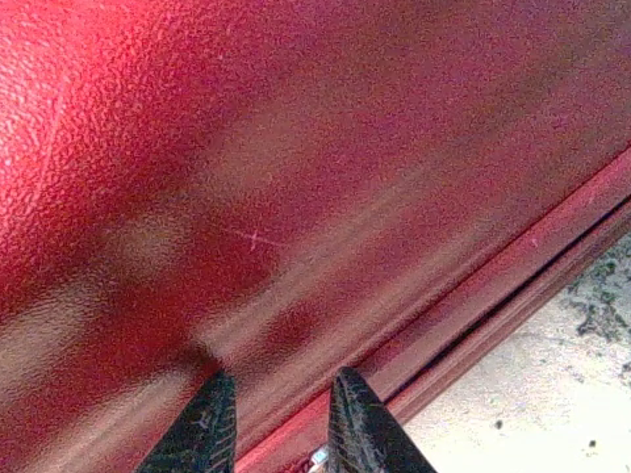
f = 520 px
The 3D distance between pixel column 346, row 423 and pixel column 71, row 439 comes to 0.04 metres.
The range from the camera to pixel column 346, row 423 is 0.08 metres.
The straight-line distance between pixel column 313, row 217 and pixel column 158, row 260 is 0.02 metres.
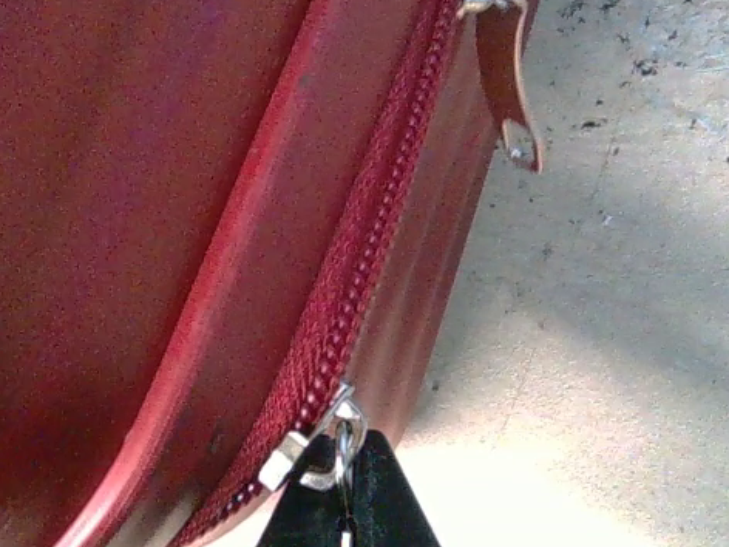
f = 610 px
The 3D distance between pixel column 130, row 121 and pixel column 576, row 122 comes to 0.18 metres.
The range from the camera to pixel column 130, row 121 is 0.06 metres.
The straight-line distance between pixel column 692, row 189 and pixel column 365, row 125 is 0.14 metres.
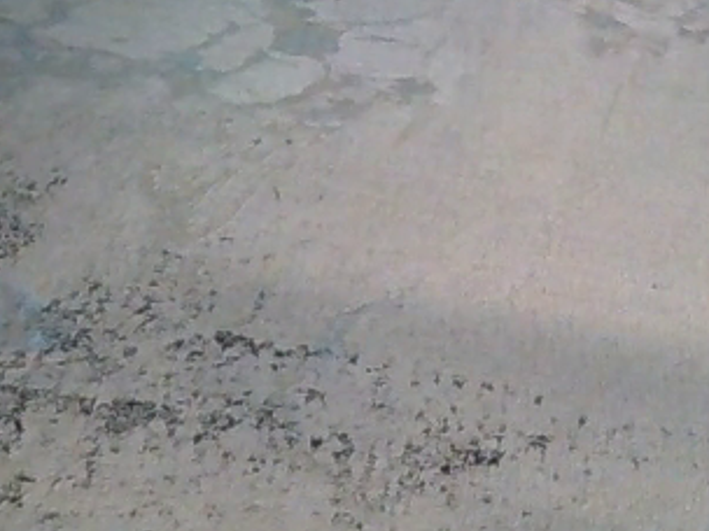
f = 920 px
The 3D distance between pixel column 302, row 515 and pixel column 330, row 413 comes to 0.03 metres.
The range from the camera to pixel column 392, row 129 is 0.31 metres.
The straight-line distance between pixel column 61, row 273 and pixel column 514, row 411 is 0.12 metres.
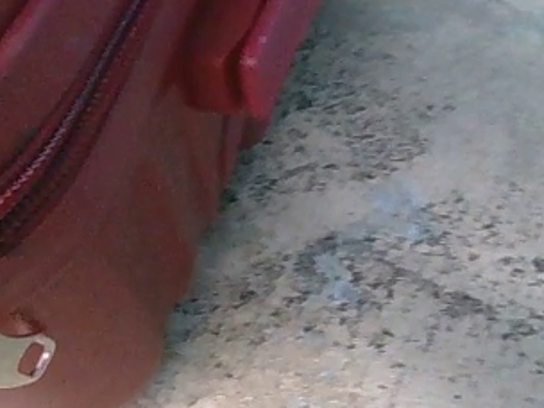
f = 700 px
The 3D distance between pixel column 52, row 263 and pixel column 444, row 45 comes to 0.23 metres.
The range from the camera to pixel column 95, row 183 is 0.14 metres.
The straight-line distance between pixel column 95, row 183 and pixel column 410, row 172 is 0.16 metres.
